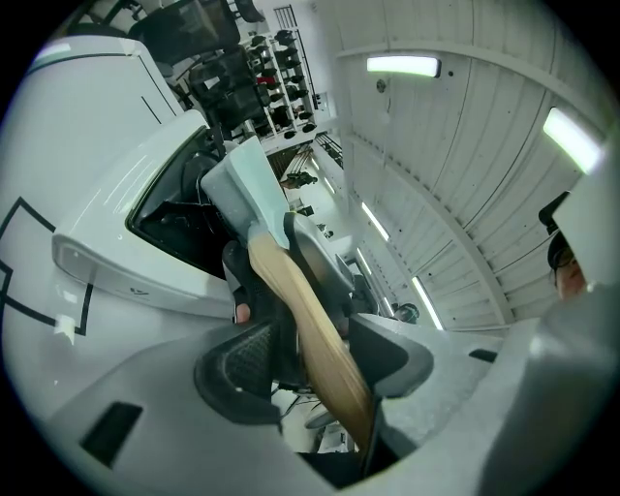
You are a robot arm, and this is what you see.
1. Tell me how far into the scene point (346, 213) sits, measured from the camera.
about 183.9 inches
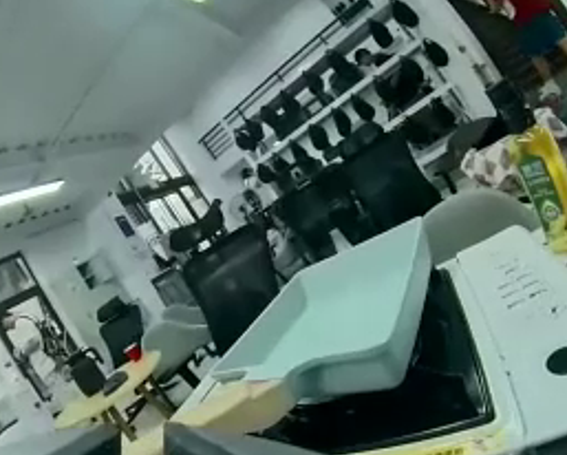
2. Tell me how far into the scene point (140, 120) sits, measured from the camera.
about 153.3 inches
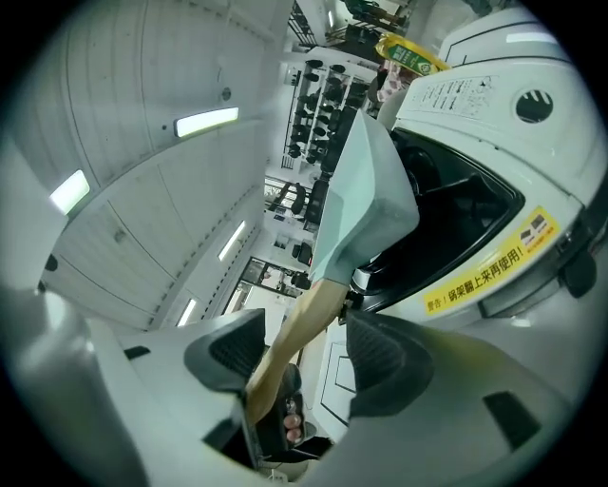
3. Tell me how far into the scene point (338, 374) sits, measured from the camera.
about 9.6 inches
